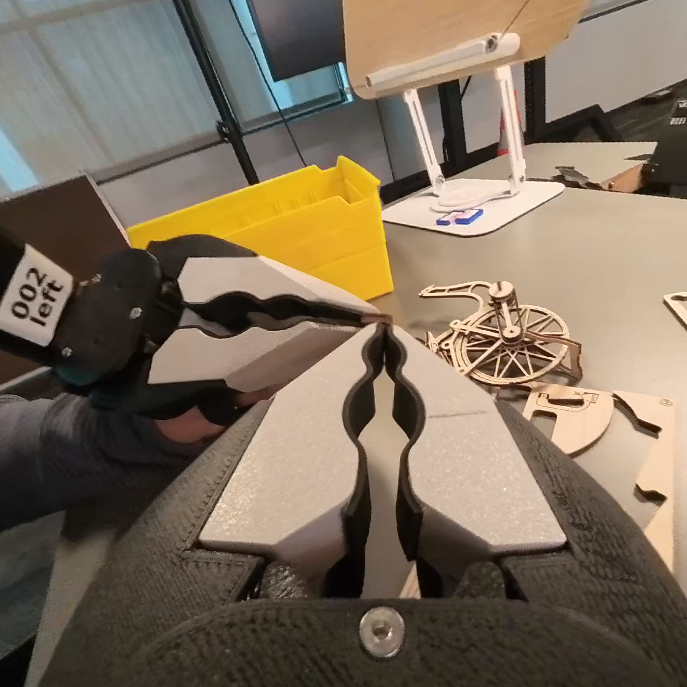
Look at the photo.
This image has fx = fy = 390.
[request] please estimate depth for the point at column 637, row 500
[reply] Depth: 150 mm.
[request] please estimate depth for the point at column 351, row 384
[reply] Depth: 101 mm.
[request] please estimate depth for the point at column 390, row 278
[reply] Depth: 376 mm.
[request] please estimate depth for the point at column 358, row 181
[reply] Depth: 409 mm.
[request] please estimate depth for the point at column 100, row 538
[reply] Depth: 242 mm.
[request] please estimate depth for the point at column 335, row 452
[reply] Depth: 81 mm.
